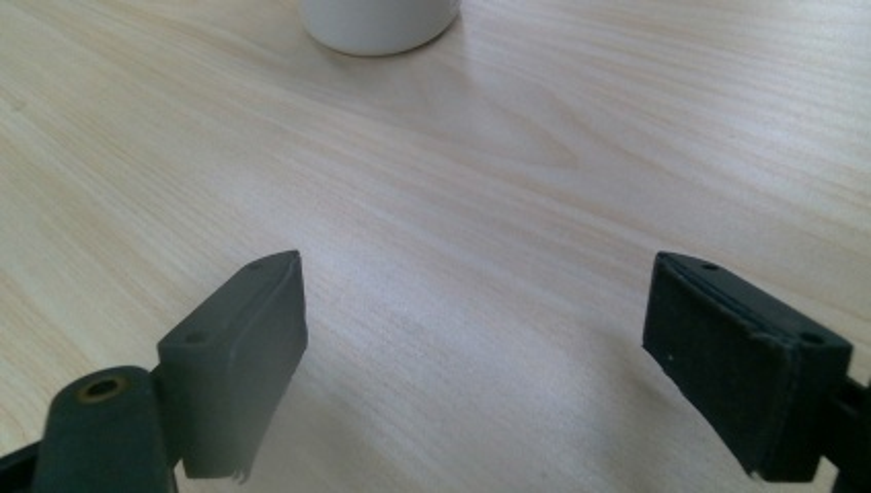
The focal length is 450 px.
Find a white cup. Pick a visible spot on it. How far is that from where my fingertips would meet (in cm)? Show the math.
Where the fingertips would meet: at (470, 272), depth ≈ 11.2 cm
White cup: at (366, 27), depth ≈ 16.8 cm
Ahead = object depth - fingertip depth = 16.8 - 11.2 = 5.6 cm
Right of the fingertips ≈ -3.4 cm
Down from the fingertips ≈ -8.9 cm
Total distance = sqrt(ahead^2 + right^2 + down^2) = sqrt(5.6^2 + (-3.4)^2 + (-8.9)^2) = 11.1 cm
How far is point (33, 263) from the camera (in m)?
0.142
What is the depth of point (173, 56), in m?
0.195
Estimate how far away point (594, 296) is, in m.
0.122
